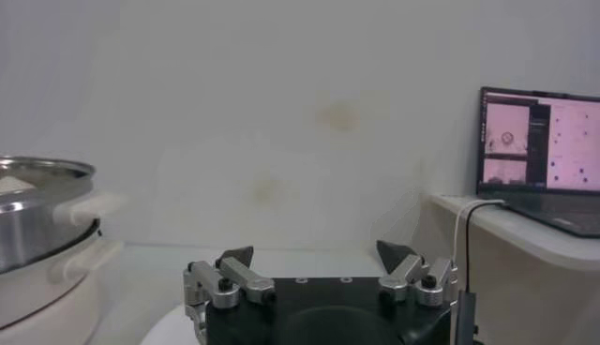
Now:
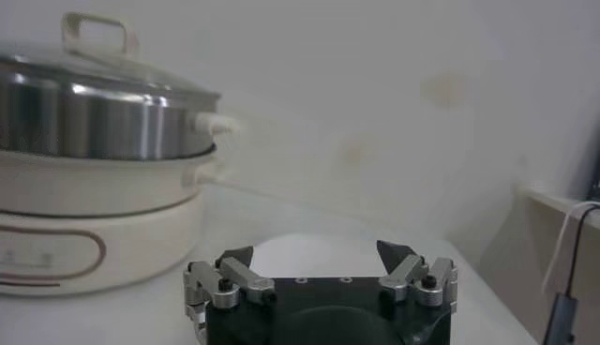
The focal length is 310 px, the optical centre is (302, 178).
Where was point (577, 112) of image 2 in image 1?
[454, 120]
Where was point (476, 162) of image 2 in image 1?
[380, 177]
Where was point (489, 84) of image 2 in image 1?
[377, 106]
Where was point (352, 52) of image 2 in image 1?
[245, 94]
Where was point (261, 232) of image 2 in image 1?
[174, 293]
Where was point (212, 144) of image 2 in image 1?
[92, 224]
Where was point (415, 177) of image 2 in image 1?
[329, 201]
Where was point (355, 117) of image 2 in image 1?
[260, 154]
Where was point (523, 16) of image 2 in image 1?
[393, 43]
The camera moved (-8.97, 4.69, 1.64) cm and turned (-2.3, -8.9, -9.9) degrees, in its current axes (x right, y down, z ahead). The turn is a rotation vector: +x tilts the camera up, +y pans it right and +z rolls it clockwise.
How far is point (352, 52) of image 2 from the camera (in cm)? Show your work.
Same point in image 1: (245, 94)
Lens distortion: small
Corrected for the turn = (245, 94) rotated by (2.3, 8.9, 9.9) degrees = (309, 77)
Parallax in x = 309 - 352 = -43 px
Pixels from centre = 309 - 302 = 7 px
Depth = (focal length * move right - pixels from centre * move ahead) / parallax = (310 * (-8.97) - 7 * 1.64) / (-43) = (-2780.7 - 11.48) / (-43) = -2792.18 / (-43) = 64.9 cm
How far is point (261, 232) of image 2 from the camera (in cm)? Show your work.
Same point in image 1: (174, 293)
Lens distortion: small
Corrected for the turn = (174, 293) rotated by (2.3, 8.9, 9.9) degrees = (213, 255)
Parallax in x = 213 - 261 = -48 px
Pixels from centre = 213 - 302 = -89 px
Depth = (focal length * move right - pixels from centre * move ahead) / parallax = (310 * (-8.97) - (-89) * 1.64) / (-48) = (-2780.7 - (-145.96)) / (-48) = -2634.74 / (-48) = 54.9 cm
